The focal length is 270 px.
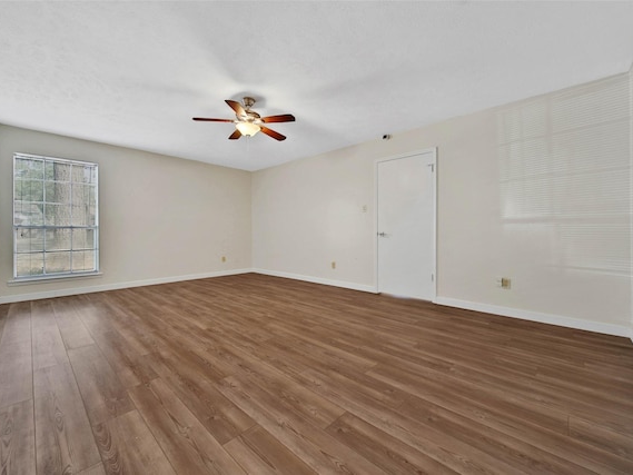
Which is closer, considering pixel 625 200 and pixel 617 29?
pixel 617 29

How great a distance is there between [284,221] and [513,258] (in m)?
4.16

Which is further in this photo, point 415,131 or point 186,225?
point 186,225

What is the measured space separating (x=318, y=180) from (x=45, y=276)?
4520 mm

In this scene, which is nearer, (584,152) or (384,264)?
(584,152)

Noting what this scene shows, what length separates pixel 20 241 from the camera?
3911 mm

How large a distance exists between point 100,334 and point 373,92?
365 centimetres

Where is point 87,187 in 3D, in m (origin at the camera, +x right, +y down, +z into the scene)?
(-3.74, -0.82, 4.50)

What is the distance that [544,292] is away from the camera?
2.86 meters

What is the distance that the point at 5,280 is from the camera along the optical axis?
3.76 m

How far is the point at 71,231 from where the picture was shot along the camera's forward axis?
4.35m

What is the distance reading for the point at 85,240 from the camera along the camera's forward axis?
14.7ft

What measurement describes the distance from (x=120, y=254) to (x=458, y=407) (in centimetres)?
534

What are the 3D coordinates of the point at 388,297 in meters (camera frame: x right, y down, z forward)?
(1.09, 0.90, 4.05)

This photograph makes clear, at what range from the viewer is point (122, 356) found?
2.16m

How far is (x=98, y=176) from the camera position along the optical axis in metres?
4.51

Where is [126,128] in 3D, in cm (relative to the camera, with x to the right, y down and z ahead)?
(-267, -153, 386)

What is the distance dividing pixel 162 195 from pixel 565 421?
19.6 ft

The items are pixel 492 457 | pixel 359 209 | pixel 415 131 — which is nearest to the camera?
pixel 492 457

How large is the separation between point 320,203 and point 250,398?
3963 mm

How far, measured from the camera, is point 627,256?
2.45 m

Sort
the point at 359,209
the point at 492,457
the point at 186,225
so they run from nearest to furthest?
the point at 492,457, the point at 359,209, the point at 186,225

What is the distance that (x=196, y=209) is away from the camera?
5.70 meters
